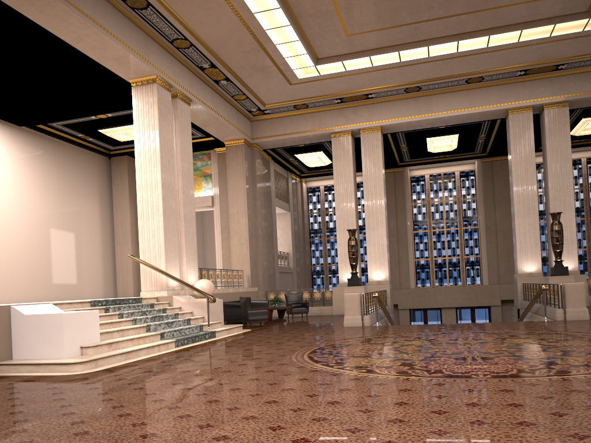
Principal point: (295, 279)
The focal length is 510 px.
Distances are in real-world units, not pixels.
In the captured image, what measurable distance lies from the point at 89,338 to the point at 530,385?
6262 mm

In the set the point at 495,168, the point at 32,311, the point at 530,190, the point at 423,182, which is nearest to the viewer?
the point at 32,311

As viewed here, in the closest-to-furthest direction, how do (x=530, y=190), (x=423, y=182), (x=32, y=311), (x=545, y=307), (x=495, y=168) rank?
(x=32, y=311) < (x=545, y=307) < (x=530, y=190) < (x=495, y=168) < (x=423, y=182)

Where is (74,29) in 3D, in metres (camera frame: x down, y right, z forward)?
(-4.96, -4.38, 10.06)

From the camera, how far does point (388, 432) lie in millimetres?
3428

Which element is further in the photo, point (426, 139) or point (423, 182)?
point (423, 182)

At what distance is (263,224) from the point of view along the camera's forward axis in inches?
749

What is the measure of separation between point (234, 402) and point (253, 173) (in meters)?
14.9

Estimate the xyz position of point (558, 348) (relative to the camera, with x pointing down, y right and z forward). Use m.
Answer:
(0.94, 3.62, 6.99)

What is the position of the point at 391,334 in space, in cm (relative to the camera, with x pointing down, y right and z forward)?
(107, 189, 1000)

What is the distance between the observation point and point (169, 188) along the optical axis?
12.8 metres

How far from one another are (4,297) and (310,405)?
43.8ft

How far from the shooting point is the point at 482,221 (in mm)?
22828

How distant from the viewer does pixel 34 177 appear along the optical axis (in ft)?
52.3

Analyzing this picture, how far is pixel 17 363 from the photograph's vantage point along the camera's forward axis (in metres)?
7.22

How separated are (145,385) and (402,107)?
14.3 m

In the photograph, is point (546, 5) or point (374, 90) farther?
point (374, 90)

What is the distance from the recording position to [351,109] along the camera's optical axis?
1745cm

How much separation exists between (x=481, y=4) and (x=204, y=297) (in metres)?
9.56

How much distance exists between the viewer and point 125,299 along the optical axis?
11.1 meters

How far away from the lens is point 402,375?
5.52 meters

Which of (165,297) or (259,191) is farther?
(259,191)

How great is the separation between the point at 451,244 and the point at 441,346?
1699 centimetres
